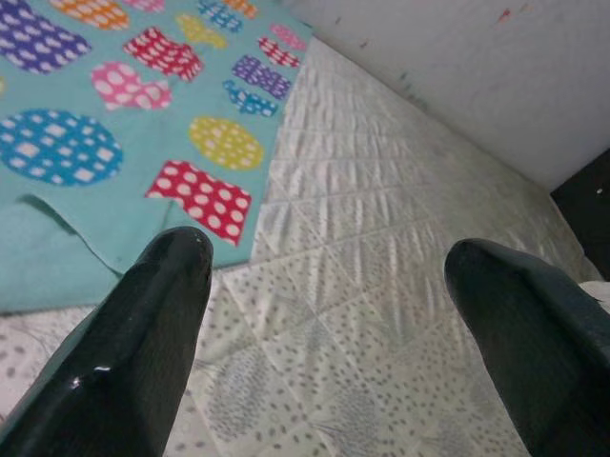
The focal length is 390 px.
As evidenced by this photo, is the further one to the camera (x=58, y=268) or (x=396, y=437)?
(x=396, y=437)

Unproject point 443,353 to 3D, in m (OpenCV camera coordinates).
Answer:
(0.204, 0.192, 0.602)

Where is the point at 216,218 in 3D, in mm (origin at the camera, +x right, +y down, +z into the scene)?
(-130, -16, 525)

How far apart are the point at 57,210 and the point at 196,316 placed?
389 millimetres

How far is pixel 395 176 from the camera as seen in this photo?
92.8cm

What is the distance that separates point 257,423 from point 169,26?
781mm

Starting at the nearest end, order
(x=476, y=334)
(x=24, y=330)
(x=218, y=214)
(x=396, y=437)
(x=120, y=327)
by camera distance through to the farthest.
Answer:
(x=120, y=327)
(x=476, y=334)
(x=24, y=330)
(x=396, y=437)
(x=218, y=214)

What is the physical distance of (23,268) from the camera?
35.1 cm

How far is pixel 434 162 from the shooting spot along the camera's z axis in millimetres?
1150

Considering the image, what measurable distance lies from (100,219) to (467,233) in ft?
2.641

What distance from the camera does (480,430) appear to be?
21.13 inches

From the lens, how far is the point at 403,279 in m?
0.672

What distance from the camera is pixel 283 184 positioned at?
66.3 centimetres

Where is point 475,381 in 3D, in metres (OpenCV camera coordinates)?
(0.252, 0.234, 0.598)

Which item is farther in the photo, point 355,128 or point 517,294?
point 355,128

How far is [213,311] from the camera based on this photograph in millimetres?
438

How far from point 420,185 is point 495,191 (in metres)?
0.469

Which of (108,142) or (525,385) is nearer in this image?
(525,385)

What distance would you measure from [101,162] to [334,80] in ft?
2.642

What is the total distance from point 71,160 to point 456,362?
23.88 inches

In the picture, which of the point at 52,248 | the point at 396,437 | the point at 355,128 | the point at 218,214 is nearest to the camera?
the point at 52,248

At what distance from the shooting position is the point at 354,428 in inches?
17.15

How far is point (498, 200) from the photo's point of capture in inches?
49.39
